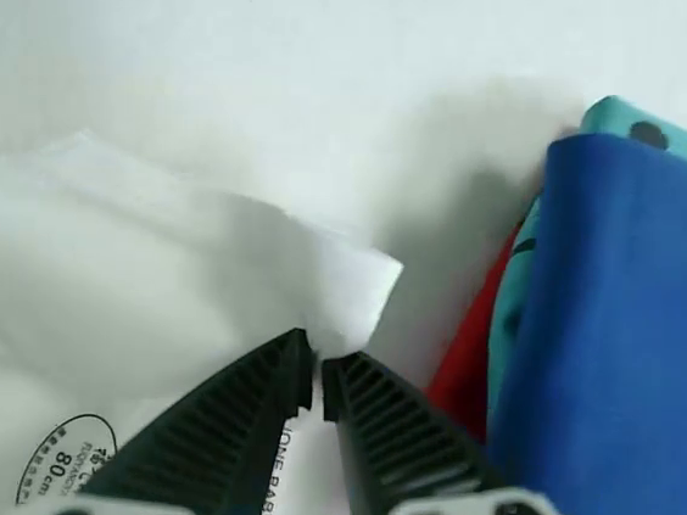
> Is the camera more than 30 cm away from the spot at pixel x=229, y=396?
no
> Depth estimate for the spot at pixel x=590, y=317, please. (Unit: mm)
approx. 112 mm
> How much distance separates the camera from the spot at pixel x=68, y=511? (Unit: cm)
approx. 7.0 cm
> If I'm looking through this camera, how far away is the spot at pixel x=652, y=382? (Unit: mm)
approx. 110 mm
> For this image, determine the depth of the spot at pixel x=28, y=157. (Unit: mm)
approx. 149 mm
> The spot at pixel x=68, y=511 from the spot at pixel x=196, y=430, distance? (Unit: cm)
approx. 2.5 cm
